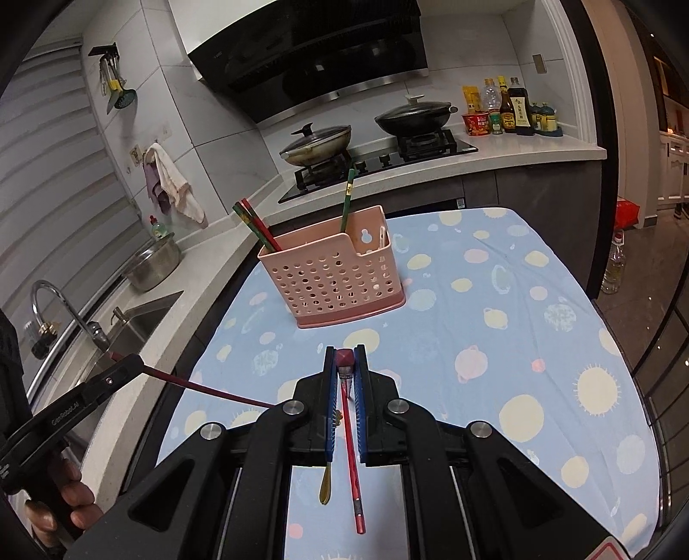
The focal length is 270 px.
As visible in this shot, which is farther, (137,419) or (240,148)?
(240,148)

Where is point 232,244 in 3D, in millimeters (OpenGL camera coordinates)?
(-349, 138, -760)

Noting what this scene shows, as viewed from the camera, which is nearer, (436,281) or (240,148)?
(436,281)

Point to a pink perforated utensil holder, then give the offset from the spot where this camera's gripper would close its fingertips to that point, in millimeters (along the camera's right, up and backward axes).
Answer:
[333,275], offset (-18, 55, -242)

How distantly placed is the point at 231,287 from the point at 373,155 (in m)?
0.845

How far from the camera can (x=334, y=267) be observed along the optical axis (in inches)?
14.24

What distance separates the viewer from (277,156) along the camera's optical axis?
4.216 ft

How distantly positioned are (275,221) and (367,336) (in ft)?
2.134

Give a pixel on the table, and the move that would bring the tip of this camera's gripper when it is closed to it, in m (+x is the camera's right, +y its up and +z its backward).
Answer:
(538, 323), offset (0.251, -0.008, -0.154)

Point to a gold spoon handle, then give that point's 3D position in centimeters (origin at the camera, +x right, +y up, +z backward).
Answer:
[325, 486], at (-2.1, -20.5, -22.2)

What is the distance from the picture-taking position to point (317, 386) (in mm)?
92

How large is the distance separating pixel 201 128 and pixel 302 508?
112.5cm

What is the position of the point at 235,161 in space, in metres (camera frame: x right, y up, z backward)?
(-0.470, 0.542, -0.972)

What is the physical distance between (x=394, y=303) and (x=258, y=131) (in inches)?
50.13

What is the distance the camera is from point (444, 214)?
548 mm

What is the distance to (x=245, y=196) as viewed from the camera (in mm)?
1019

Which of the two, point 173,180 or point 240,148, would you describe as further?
point 240,148

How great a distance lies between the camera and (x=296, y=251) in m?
0.346

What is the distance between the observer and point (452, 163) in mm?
695

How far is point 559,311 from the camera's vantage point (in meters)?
0.280
